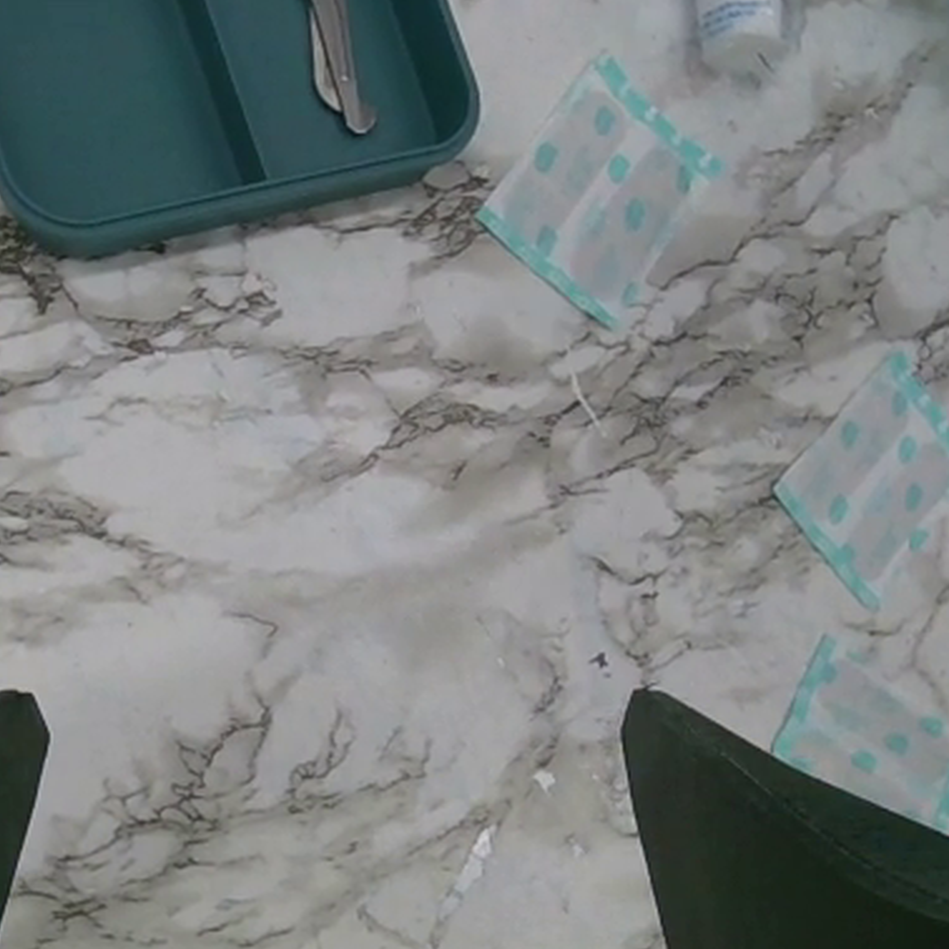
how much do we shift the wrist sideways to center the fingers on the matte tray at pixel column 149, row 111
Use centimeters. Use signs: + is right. -6.7
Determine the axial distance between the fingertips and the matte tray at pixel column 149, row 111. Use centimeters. 24.0
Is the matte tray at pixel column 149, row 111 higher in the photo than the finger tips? yes
